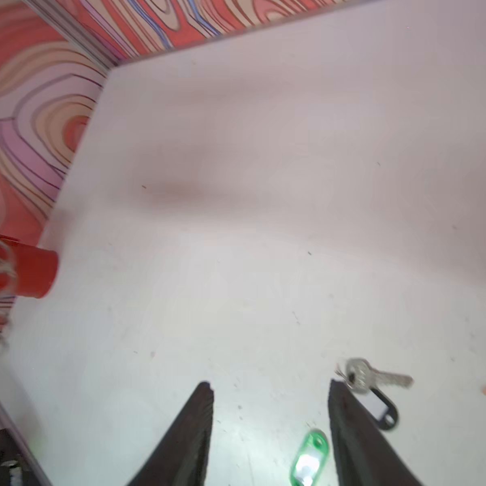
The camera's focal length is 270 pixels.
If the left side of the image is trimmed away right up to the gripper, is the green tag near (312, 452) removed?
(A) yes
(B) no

B

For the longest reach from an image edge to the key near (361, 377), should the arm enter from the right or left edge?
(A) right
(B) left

B

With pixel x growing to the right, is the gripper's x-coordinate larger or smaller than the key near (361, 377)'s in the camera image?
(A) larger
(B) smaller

B

